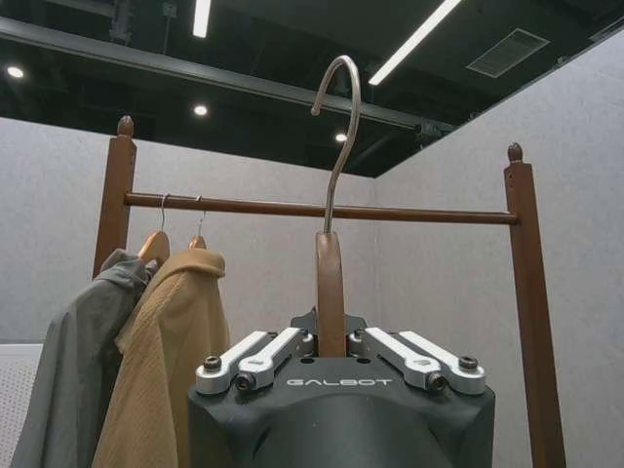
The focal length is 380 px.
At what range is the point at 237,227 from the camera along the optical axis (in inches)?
57.32

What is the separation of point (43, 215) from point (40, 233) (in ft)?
0.191

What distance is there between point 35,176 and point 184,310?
3.585ft

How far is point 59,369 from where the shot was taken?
400mm

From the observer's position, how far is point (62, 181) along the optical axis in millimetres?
1266

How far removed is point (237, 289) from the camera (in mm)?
1461

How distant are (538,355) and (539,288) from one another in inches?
4.11

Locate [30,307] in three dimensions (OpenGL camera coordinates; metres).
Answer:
(-0.877, -0.228, -1.195)

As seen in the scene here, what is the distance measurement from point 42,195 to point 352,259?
1.169 meters

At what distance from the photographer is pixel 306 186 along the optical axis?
1.594m

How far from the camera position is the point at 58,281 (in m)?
1.226

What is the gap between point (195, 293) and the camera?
0.514 m

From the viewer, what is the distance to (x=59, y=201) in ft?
4.118

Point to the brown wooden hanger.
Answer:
(331, 287)

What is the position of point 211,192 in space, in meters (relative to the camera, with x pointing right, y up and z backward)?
(-0.365, 0.164, -1.441)
